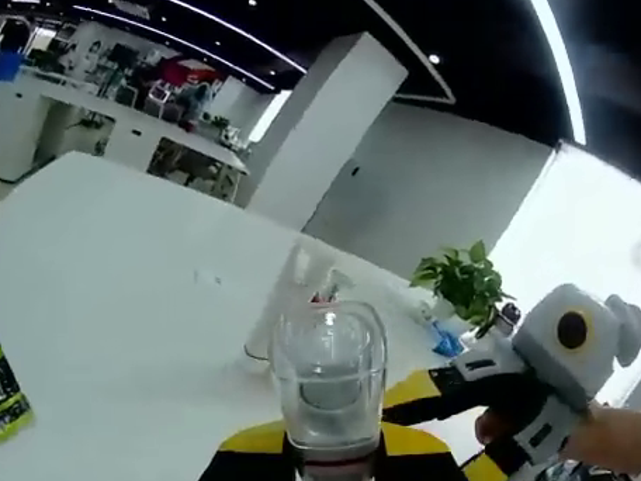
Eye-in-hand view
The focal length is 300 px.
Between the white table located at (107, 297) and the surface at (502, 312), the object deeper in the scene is the surface at (502, 312).
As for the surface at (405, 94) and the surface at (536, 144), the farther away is the surface at (405, 94).
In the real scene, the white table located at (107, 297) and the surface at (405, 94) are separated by 4.0 meters, point to point.
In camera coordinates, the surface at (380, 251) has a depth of 3.1 meters.
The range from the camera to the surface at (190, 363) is 0.3 meters.
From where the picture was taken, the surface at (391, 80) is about 2.7 meters away.
